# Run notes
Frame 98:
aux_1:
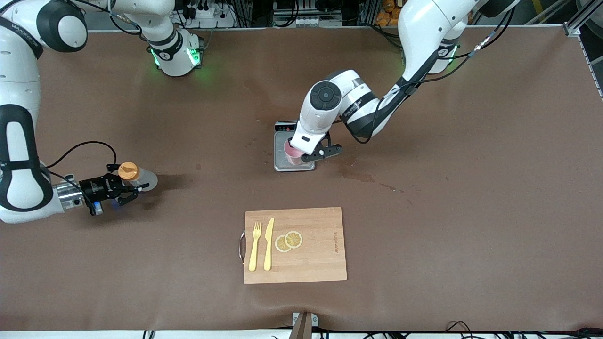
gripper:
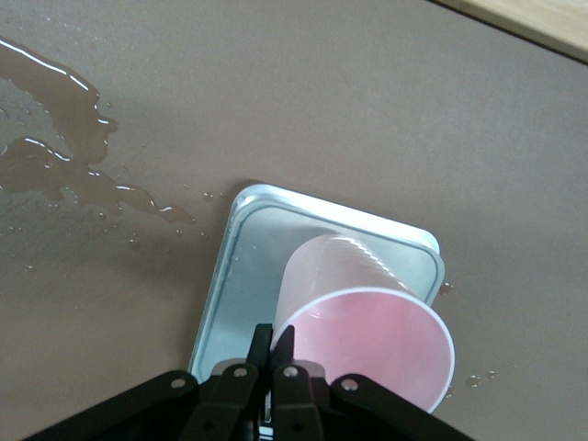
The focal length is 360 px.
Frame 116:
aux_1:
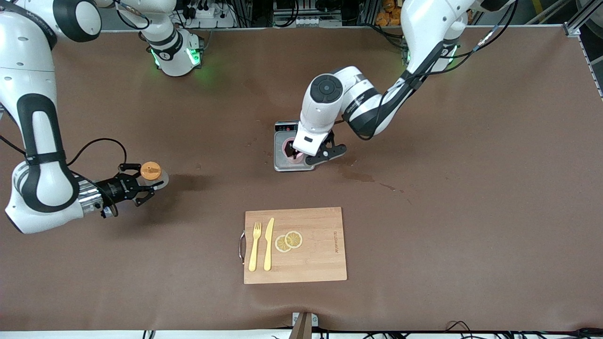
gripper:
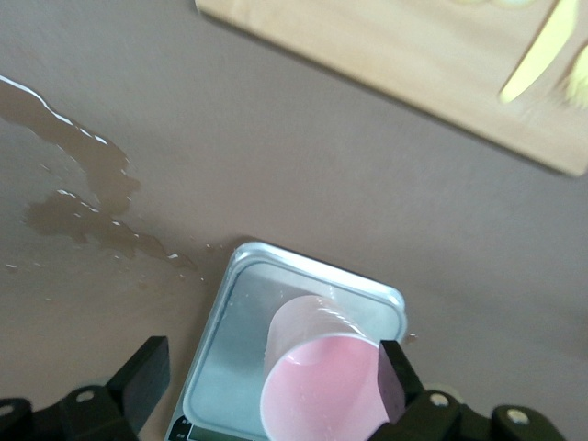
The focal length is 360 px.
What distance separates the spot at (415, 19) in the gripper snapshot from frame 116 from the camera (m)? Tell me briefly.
Roughly 0.253 m from the viewpoint.
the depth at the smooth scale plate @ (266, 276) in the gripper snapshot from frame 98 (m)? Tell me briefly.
Roughly 0.220 m.
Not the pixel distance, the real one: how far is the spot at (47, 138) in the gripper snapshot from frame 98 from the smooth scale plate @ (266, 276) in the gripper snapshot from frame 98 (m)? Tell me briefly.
approx 0.162 m
